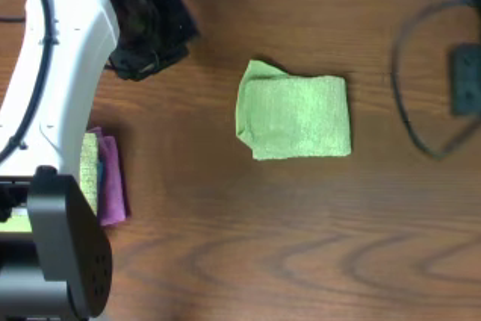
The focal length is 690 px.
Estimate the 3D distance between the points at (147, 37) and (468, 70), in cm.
32.5
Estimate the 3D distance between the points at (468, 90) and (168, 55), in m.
0.339
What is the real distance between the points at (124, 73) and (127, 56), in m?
0.019
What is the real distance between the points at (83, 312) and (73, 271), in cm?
3.8
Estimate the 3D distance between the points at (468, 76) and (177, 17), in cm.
32.4
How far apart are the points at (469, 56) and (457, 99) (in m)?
0.041
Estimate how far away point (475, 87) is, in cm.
63.8
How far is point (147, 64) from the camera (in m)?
0.753
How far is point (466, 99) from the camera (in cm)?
63.8
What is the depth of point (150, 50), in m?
0.734
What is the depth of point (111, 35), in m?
0.576
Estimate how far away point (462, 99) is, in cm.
63.8
